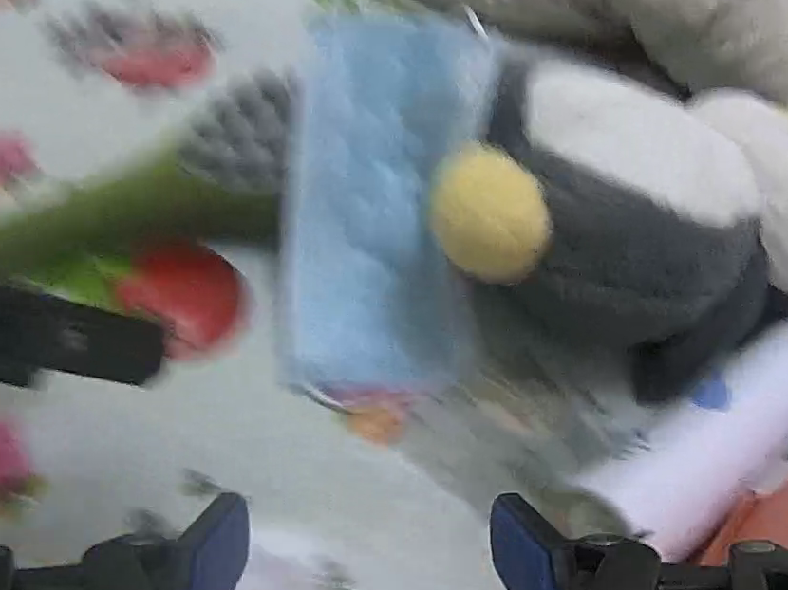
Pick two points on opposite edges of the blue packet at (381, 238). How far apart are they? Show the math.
Physical size ≈ 18.0 cm
Edge pixels: (369, 395), (400, 17)
Apparent size = √((400 - 369)² + (395 - 17)²) = 379 px
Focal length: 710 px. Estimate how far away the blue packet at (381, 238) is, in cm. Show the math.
Distance = focal length · physical size / apparent size = 710 · 18.0 / 379 = 33.7 cm
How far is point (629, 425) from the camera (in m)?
0.344
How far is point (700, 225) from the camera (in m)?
0.286
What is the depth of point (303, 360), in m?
0.324
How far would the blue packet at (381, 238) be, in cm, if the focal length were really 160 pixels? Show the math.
Distance = focal length · physical size / apparent size = 160 · 18.0 / 379 = 7.6 cm
